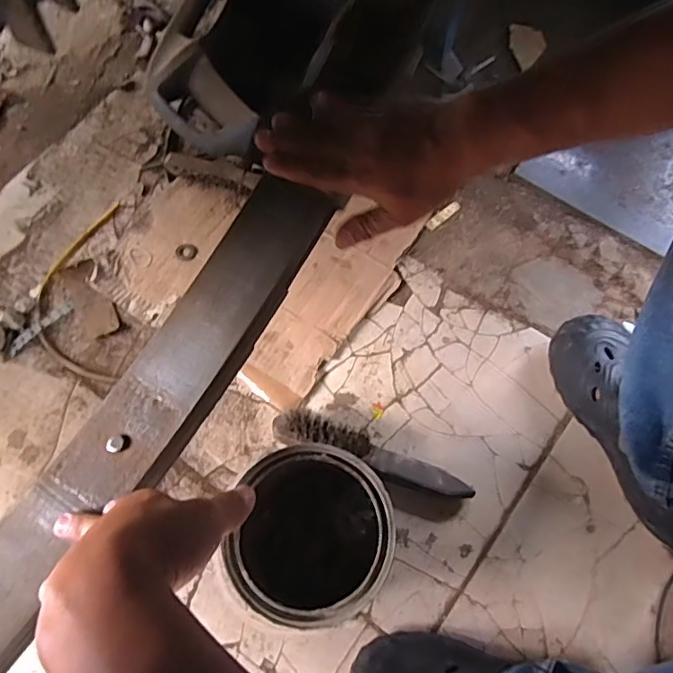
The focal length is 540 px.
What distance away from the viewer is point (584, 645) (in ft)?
1.810

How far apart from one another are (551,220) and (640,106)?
458 mm

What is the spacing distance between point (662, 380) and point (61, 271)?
0.712 meters

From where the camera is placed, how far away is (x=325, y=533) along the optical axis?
57.6 cm

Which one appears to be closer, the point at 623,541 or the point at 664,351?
the point at 664,351

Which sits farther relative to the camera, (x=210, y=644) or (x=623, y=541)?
(x=623, y=541)

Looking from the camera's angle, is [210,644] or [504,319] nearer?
[210,644]

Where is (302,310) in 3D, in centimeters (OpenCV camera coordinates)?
(-4.5, -3.3, 70.7)

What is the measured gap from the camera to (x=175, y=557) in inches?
10.30

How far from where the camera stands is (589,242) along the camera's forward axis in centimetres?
74.1

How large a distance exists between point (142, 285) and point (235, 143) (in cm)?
23.9

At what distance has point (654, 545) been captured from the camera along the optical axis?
0.585 metres

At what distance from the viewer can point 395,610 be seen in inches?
22.77

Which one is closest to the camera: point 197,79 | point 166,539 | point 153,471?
point 166,539

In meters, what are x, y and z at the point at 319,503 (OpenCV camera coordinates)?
(-0.018, 0.184, 0.594)

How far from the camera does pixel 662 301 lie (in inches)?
18.70

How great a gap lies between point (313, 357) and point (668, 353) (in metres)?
0.380

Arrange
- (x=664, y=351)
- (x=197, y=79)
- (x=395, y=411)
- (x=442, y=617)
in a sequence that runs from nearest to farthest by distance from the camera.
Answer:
(x=664, y=351) < (x=442, y=617) < (x=395, y=411) < (x=197, y=79)

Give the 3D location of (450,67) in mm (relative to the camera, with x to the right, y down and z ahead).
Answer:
(137, -323, 648)

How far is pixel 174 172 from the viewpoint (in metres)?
0.762

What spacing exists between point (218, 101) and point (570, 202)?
0.514 metres

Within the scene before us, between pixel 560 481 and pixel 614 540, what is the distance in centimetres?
8.0

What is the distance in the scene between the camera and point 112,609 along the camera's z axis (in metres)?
0.205
